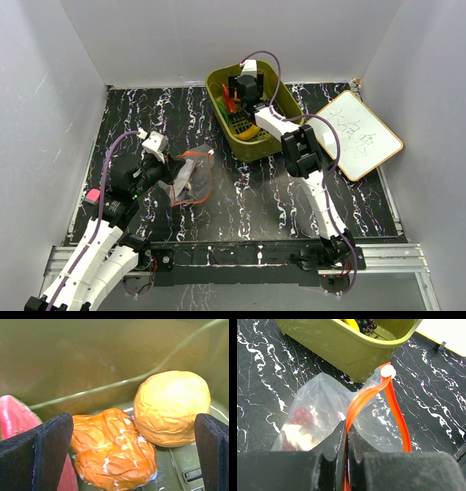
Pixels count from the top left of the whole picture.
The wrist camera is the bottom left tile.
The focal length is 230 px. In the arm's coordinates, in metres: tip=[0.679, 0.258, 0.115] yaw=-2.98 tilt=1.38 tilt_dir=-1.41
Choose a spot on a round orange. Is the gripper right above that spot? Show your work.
Round orange: pixel (172, 407)
Spot straight below the gripper: (136, 437)
Offset right in the picture ≈ 0.026 m
Offset up in the picture ≈ 0.010 m
Picture right, in the arm's axes = (cos(yaw), sin(yaw)) = (cos(-2.98), sin(-2.98)) = (-0.987, -0.161)
Picture up, in the arm's axes = (-sin(yaw), cos(yaw)) = (0.161, -0.987)
Move = offset right × picture right + offset up × picture up = 0.026 × (-0.987, -0.161) + 0.010 × (0.161, -0.987) = (-0.024, -0.014) m
Target = tip + move = (0.679, 0.258) + (-0.024, -0.014) = (0.655, 0.244) m
Length of the move = √((-0.024)² + (-0.014)²) = 0.028 m
Lined up (within 0.02 m)? 0.028 ≥ 0.02, so no
